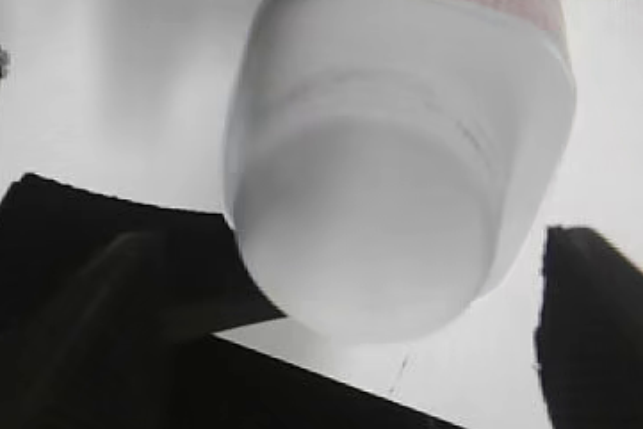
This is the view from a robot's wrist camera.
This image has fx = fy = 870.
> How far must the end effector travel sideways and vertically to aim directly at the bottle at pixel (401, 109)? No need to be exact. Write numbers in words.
Seven millimetres right, twenty-three millimetres up
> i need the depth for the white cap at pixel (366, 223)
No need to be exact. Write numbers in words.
One hundred twenty-one millimetres
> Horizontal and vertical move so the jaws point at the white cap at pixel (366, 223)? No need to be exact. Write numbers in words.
Two millimetres right, nine millimetres up
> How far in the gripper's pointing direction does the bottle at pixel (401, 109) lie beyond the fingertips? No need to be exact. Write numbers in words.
Twelve millimetres
